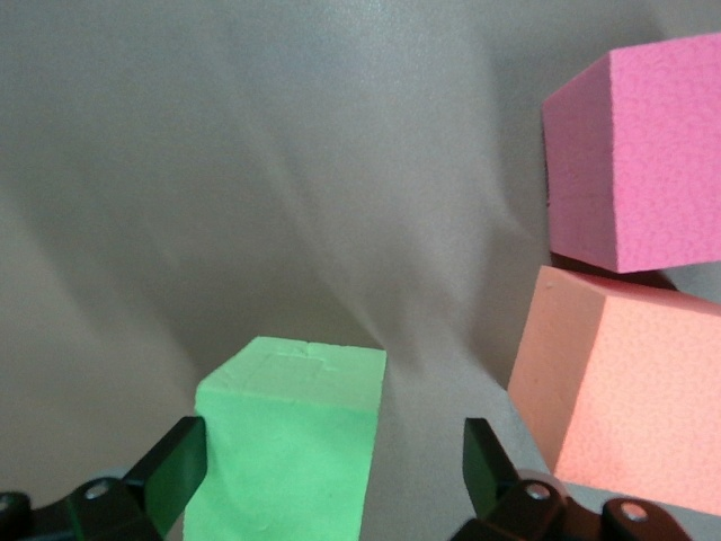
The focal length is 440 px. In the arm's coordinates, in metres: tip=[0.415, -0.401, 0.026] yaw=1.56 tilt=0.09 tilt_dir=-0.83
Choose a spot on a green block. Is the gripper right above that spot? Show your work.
Green block: at (288, 452)
Going straight down, the gripper lands at: (336, 440)
Gap right in the image: about -0.011 m
Gap up in the image: about 0.010 m, ignoring height (the point only appears below the landing spot because of the viewpoint)
Image right, in the arm's axes = (cos(yaw), sin(yaw)) = (cos(1.56), sin(1.56)) = (0.011, 1.000)
Image up, in the arm's axes = (-sin(yaw), cos(yaw)) = (-1.000, 0.011)
Move = gap right * image right + gap up * image up = -0.011 * (0.011, 1.000) + 0.010 * (-1.000, 0.011) = (-0.010, -0.011) m
Goal = tip + move = (0.415, -0.401) + (-0.010, -0.011) = (0.405, -0.412) m
Length of the move = sqrt((-0.010)^2 + (-0.011)^2) = 0.015 m
Lined up (within 0.02 m)? 0.015 < 0.02, so yes
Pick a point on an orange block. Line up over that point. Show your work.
Orange block: at (614, 384)
Going straight down, the gripper lands at: (336, 440)
Gap right in the image: about 0.086 m
Gap up in the image: about 0.034 m
Image right, in the arm's axes = (cos(yaw), sin(yaw)) = (cos(1.56), sin(1.56)) = (0.011, 1.000)
Image up, in the arm's axes = (-sin(yaw), cos(yaw)) = (-1.000, 0.011)
Move = gap right * image right + gap up * image up = 0.086 * (0.011, 1.000) + 0.034 * (-1.000, 0.011) = (-0.033, 0.086) m
Goal = tip + move = (0.415, -0.401) + (-0.033, 0.086) = (0.382, -0.315) m
Length of the move = sqrt((-0.033)^2 + 0.086^2) = 0.092 m
Lined up before the move (within 0.02 m)? 0.092 >= 0.02, so no
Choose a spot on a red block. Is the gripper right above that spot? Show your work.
Red block: at (642, 158)
Going straight down, the gripper lands at: (336, 440)
Gap right in the image: about 0.090 m
Gap up in the image: about 0.098 m
Image right, in the arm's axes = (cos(yaw), sin(yaw)) = (cos(1.56), sin(1.56)) = (0.011, 1.000)
Image up, in the arm's axes = (-sin(yaw), cos(yaw)) = (-1.000, 0.011)
Move = gap right * image right + gap up * image up = 0.090 * (0.011, 1.000) + 0.098 * (-1.000, 0.011) = (-0.097, 0.091) m
Goal = tip + move = (0.415, -0.401) + (-0.097, 0.091) = (0.318, -0.310) m
Length of the move = sqrt((-0.097)^2 + 0.091^2) = 0.133 m
Lined up (within 0.02 m)? 0.133 >= 0.02, so no
